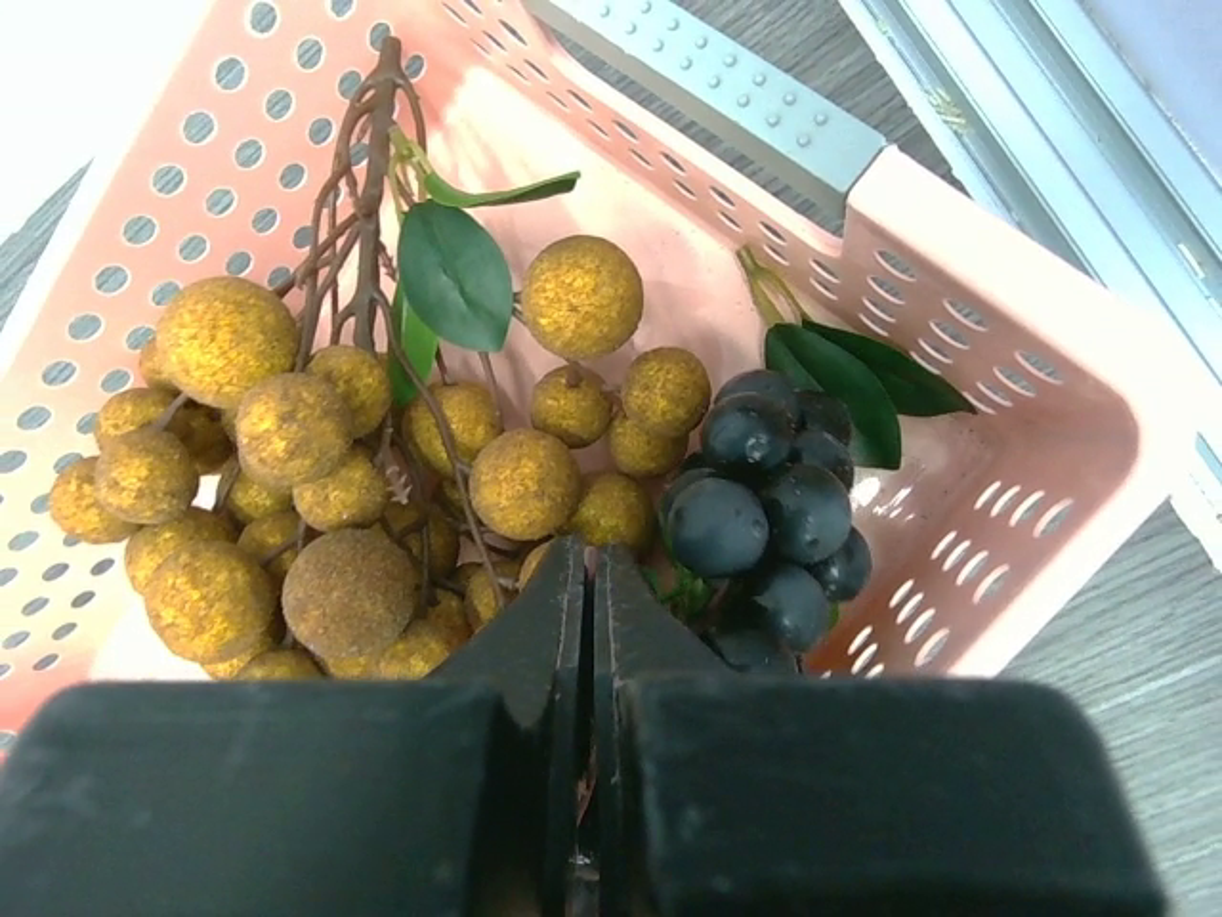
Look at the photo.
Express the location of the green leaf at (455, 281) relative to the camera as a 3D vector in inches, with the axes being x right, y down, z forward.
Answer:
-1.3, -1.7, 6.9
